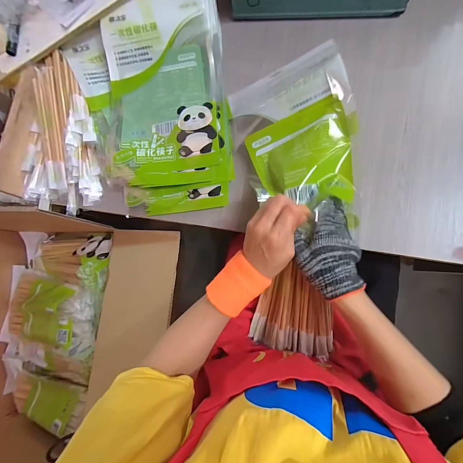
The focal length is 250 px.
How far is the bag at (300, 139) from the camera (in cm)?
39.3
